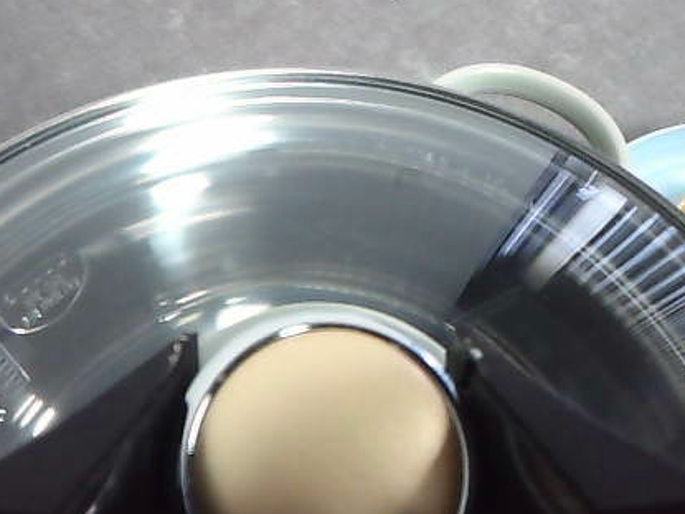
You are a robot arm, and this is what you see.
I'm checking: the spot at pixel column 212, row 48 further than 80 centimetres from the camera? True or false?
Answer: False
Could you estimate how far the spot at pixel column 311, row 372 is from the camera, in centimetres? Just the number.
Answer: 10.3
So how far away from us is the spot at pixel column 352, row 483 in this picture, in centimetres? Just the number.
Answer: 9.8
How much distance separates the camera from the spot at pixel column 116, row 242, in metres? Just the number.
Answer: 0.197
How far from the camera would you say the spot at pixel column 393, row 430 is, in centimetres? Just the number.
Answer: 10.0
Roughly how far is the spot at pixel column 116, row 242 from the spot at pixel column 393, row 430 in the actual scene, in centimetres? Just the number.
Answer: 12.0
